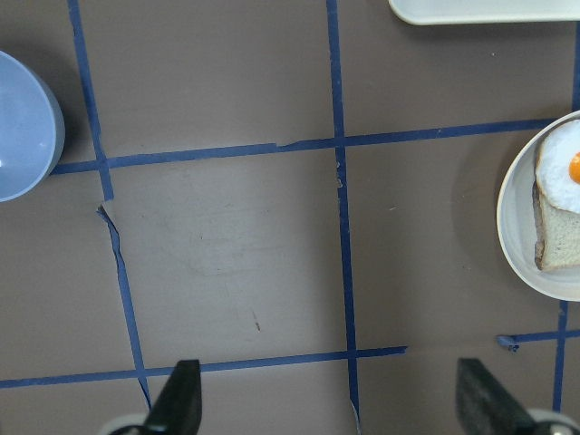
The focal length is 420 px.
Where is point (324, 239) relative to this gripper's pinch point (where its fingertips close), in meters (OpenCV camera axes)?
(0.021, -0.034, 0.285)

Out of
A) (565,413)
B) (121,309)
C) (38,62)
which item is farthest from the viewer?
(565,413)

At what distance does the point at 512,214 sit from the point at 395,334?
180mm

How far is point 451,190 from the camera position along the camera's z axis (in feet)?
1.431

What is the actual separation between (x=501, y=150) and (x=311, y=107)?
20.0 centimetres

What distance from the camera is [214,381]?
0.482 meters

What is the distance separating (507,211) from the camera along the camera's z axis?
427mm

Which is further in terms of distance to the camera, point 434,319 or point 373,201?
point 434,319

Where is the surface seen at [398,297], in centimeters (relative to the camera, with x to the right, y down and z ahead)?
(11.5, 8.9, 46.2)

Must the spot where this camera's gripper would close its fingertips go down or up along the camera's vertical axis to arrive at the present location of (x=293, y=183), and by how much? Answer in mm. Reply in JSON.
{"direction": "up", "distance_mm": 93}

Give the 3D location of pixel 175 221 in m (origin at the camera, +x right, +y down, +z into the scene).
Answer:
(-0.124, 0.005, 0.438)

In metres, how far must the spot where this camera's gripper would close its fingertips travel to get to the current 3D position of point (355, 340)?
0.328

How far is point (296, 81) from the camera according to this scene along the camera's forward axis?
0.408 m

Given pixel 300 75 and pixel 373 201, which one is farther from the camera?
pixel 373 201

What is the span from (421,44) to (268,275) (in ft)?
0.915

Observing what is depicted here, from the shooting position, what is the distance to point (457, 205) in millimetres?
440

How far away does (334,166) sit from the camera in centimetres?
42.8

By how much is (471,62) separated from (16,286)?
52.5 cm

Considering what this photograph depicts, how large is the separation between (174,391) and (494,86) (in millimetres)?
413

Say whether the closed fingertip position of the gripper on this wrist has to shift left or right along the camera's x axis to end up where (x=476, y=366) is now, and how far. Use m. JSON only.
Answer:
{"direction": "right", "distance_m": 0.048}

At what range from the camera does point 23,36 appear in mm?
393

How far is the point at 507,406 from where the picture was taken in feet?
0.371

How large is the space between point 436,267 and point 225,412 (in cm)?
29.5

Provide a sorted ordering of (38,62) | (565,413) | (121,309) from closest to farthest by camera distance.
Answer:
(38,62) → (121,309) → (565,413)

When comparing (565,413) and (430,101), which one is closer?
(430,101)

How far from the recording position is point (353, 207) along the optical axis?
438 mm

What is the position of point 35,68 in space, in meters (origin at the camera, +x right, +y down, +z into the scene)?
(-0.248, -0.143, 0.400)
